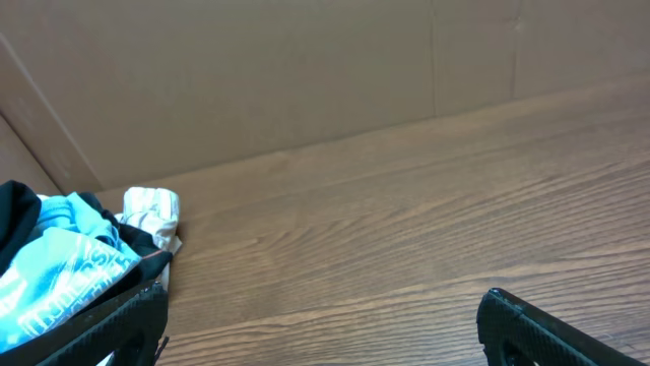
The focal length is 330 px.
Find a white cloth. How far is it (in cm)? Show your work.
Pixel: (152, 203)
Endpoints: (125, 193), (176, 226)
Apparent size = √((176 - 125)² + (226 - 193)²) = 61 px
Actual size ≈ 7.5 cm
Distance = focal length · actual size / apparent size = 330 · 7.5 / 61 = 40.6 cm
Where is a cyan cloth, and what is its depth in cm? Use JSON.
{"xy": [75, 258], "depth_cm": 25.2}
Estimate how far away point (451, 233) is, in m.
0.34
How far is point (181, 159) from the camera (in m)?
0.63
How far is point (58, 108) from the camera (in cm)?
56.8
